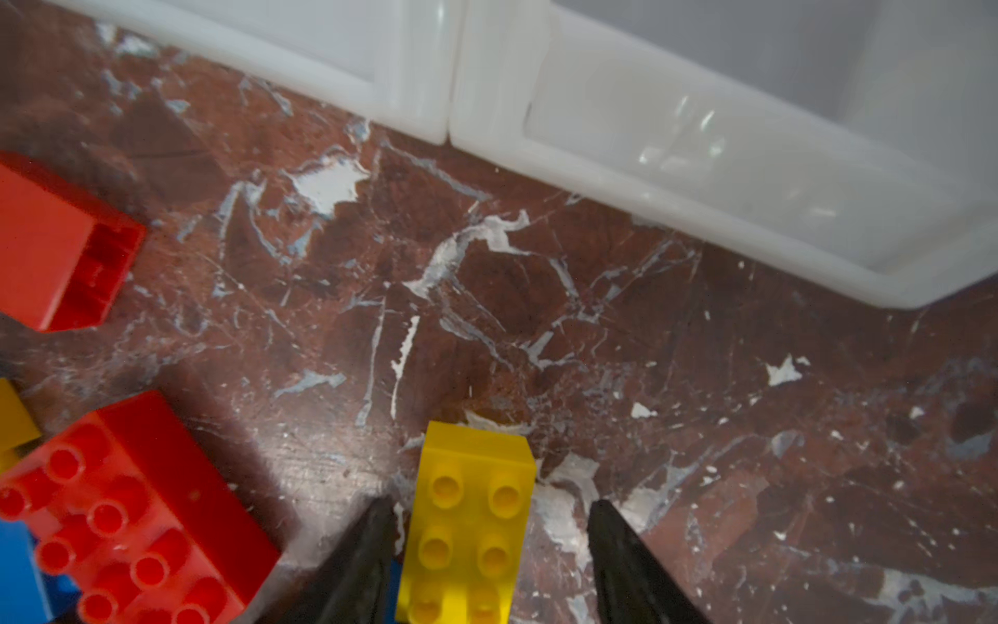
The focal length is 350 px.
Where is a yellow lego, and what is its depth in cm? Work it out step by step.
Position in the image: (476, 466)
Edges: (411, 520), (523, 539)
Span in the image = √((523 − 411)² + (539 − 520)²) = 114 px
Physical span ≈ 3.1 cm
Depth = focal length × physical span / span in the image = 350 × 3.1 / 114 = 9.5 cm
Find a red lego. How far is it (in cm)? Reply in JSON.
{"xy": [70, 243], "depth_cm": 8.8}
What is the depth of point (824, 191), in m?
0.07
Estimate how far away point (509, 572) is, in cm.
9.6
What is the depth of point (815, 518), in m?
0.12
